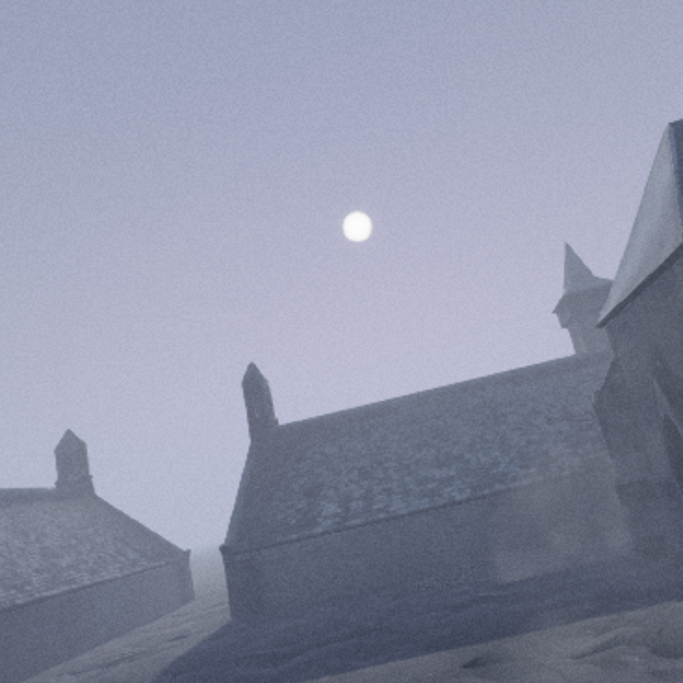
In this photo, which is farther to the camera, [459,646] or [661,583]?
[661,583]

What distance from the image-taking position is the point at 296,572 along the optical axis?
26909 millimetres

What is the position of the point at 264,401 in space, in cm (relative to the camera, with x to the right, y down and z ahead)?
(-435, 361, 3498)

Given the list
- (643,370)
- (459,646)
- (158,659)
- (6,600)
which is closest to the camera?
(459,646)

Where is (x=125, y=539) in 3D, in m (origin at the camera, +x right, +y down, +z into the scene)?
(-13.52, 12.62, 38.24)

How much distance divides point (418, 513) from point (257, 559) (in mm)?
7778

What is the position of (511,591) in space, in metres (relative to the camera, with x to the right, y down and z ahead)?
(5.49, 8.02, 18.36)

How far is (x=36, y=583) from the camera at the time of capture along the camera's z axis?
27687 millimetres

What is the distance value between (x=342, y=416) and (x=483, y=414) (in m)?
8.23

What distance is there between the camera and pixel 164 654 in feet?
73.3

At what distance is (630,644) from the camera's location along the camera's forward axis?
1085cm

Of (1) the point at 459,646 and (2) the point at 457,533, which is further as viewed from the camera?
(2) the point at 457,533

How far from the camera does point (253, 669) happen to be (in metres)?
16.5

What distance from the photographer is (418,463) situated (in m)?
29.1

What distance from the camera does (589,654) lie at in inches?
430

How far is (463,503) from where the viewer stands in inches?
1036

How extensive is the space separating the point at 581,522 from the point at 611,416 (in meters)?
8.59

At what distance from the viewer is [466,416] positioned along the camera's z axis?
102ft

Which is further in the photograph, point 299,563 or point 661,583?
point 299,563

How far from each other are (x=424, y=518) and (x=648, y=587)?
1259 cm

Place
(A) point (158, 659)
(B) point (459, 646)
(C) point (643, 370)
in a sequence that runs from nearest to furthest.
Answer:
(B) point (459, 646) → (C) point (643, 370) → (A) point (158, 659)

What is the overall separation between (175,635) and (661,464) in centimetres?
2139

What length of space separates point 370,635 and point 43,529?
23.6 metres
